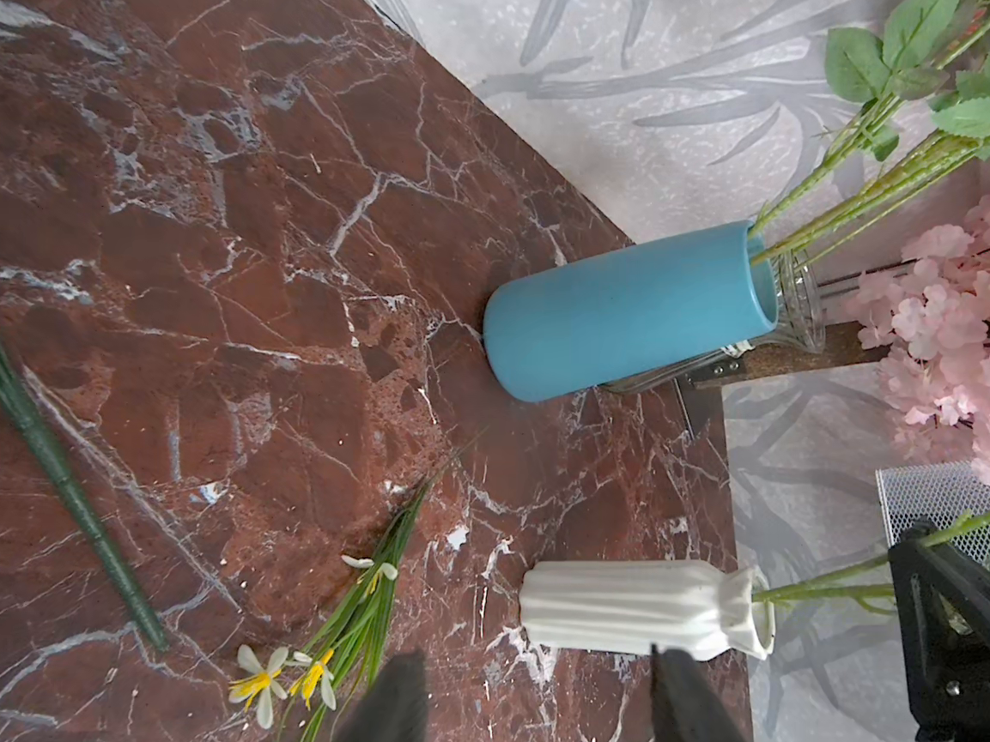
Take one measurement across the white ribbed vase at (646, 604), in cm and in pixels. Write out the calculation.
True size ≈ 6.4 cm
Edges: (646, 561), (646, 654)
Size in the image = 654 − 561 = 93 px
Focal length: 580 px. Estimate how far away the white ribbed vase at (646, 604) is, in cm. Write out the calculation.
Distance from the camera = focal length × true size / size in the image = 580 × 6.4 / 93 = 39.9 cm
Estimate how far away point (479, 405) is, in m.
0.462
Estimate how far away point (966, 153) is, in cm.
25.7
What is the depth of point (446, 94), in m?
0.506
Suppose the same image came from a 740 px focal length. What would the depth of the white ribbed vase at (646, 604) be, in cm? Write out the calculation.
Distance from the camera = focal length × true size / size in the image = 740 × 6.4 / 93 = 50.9 cm
